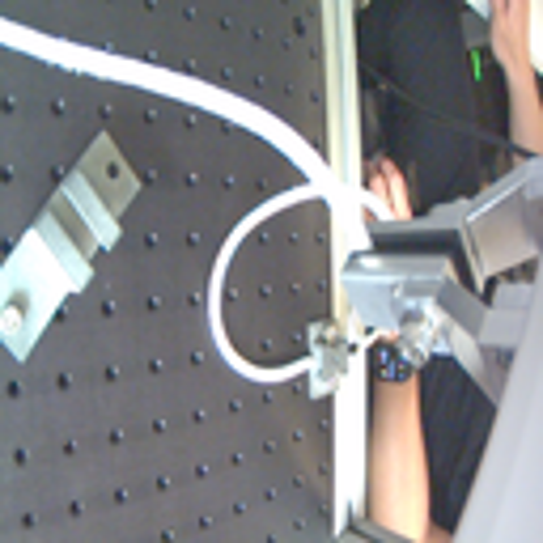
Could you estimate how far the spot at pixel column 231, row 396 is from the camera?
Looks like 10.2 inches.

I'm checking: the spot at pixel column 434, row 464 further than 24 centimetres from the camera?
yes

